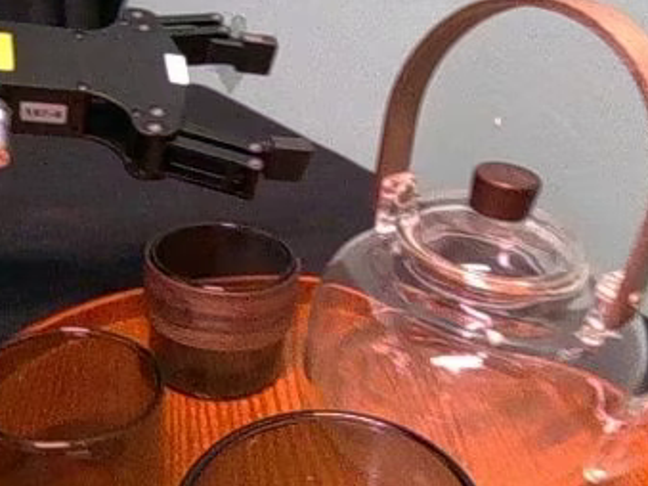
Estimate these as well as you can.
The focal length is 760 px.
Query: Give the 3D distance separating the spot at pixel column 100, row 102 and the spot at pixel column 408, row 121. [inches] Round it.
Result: 5
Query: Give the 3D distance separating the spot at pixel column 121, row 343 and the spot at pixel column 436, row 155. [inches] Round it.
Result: 16
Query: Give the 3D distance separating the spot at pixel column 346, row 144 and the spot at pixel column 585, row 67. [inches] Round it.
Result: 10
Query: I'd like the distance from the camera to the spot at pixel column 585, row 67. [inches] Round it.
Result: 20
